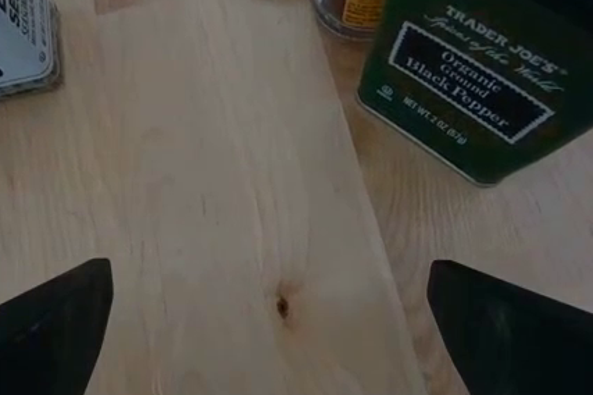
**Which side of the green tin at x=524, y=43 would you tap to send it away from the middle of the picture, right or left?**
Left

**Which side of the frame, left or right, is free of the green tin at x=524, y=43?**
Left

